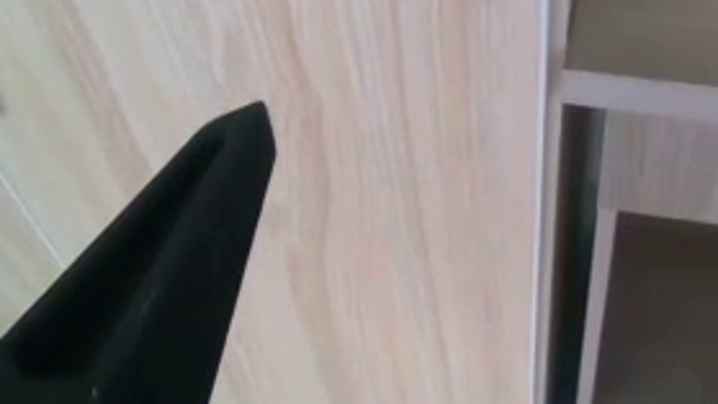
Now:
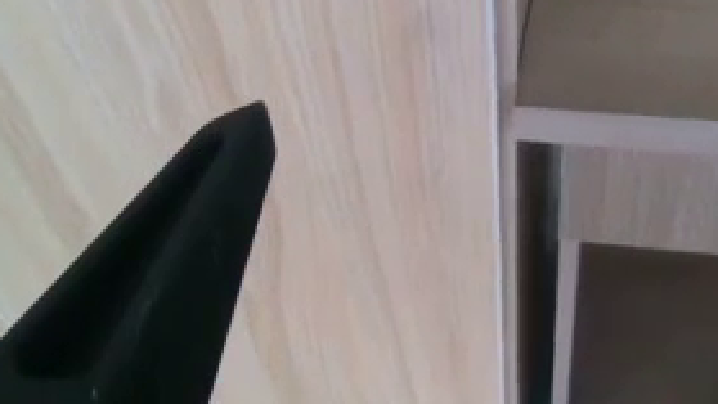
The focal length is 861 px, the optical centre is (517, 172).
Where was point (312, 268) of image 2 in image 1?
[357, 225]
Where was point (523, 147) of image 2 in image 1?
[569, 112]
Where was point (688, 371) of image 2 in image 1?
[715, 358]
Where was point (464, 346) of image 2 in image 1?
[499, 310]
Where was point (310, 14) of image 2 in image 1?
out of view
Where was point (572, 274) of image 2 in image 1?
[608, 244]
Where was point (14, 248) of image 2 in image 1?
[75, 192]
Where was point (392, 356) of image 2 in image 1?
[428, 318]
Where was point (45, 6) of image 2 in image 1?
out of view
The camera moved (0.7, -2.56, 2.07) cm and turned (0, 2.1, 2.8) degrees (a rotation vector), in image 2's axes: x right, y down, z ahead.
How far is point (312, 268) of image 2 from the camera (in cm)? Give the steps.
Same point in image 1: (357, 225)
Lens distortion: small
With the camera's turn undone = (357, 225) rotated by (0, -2.1, -2.8) degrees = (327, 234)
Parallax in y = 234 − 268 = -34 px
Pixels from centre = 234 − 172 = 62 px
Depth = (focal length × move down − pixels from centre × move ahead) / parallax = (861 × (-2.56) − 62 × 2.07) / (-34) = (-2204.16 − 128.34) / (-34) = -2332.5 / (-34) = 68.6 cm
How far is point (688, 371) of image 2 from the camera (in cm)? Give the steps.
Same point in image 1: (715, 358)
Lens distortion: small
With the camera's turn undone = (715, 358) rotated by (0, -2.1, -2.8) degrees = (691, 347)
Parallax in y = 347 − 371 = -24 px
Pixels from centre = 347 − 172 = 175 px
Depth = (focal length × move down − pixels from centre × move ahead) / parallax = (861 × (-2.56) − 175 × 2.07) / (-24) = (-2204.16 − 362.25) / (-24) = -2566.41 / (-24) = 106.9 cm
